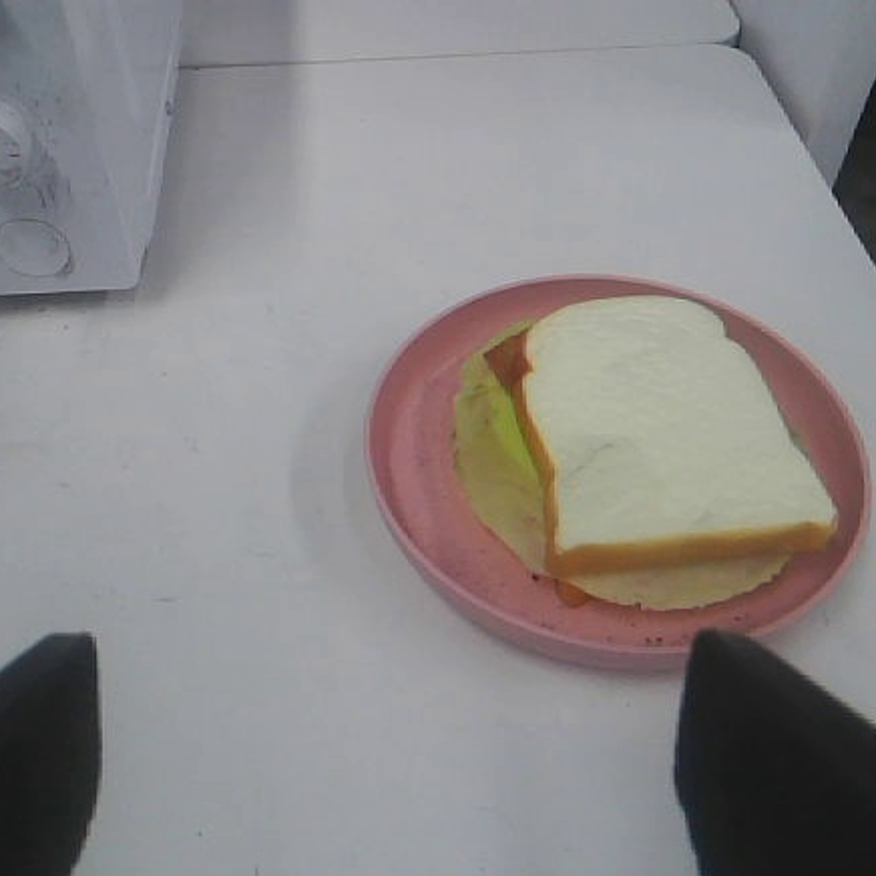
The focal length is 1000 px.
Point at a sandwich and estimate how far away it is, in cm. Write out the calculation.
Pixel: (629, 457)
Opposite edges: (546, 318), (708, 602)
Size in the image = √((708 - 546)² + (602 - 318)²) = 327 px
Real size ≈ 14.2 cm
Depth = focal length · real size / size in the image = 1000 · 14.2 / 327 = 43.4 cm
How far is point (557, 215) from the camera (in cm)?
58.2
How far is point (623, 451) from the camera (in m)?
0.402
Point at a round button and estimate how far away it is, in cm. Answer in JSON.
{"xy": [27, 246], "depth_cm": 49.1}
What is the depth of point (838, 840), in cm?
8.6
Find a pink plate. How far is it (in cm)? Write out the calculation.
Pixel: (457, 553)
Opposite edges: (369, 456), (868, 488)
Size in the image = √((868 - 369)² + (488 - 456)²) = 500 px
Real size ≈ 20.7 cm
Depth = focal length · real size / size in the image = 1000 · 20.7 / 500 = 41.4 cm
